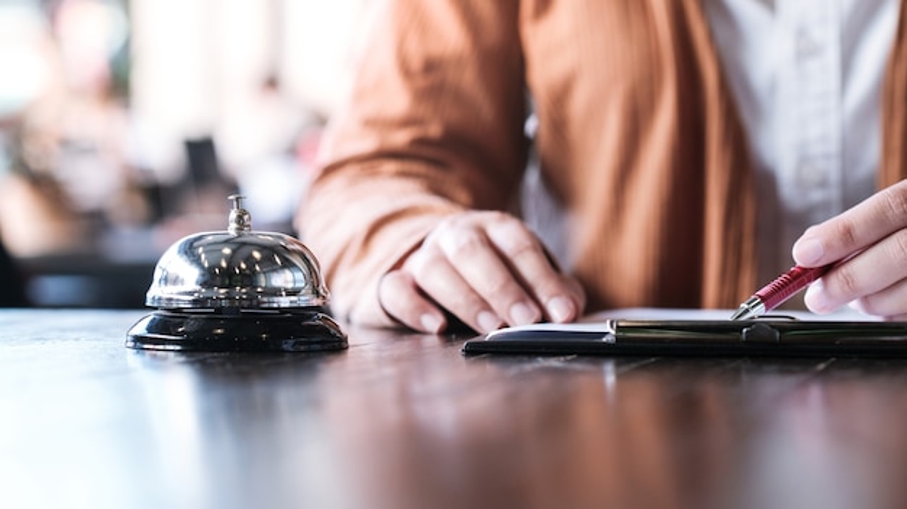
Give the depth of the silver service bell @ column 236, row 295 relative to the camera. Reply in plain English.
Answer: Approximately 28.0 inches.
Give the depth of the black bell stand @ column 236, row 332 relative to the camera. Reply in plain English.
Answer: Approximately 27.4 inches.
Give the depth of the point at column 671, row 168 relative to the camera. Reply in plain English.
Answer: Approximately 43.1 inches.
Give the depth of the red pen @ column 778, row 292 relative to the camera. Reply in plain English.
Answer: Approximately 29.1 inches.
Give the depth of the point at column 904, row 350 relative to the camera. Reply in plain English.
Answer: Approximately 25.8 inches.
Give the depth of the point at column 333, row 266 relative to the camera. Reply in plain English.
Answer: Approximately 39.1 inches.
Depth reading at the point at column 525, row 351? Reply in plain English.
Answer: It's about 26.4 inches away.
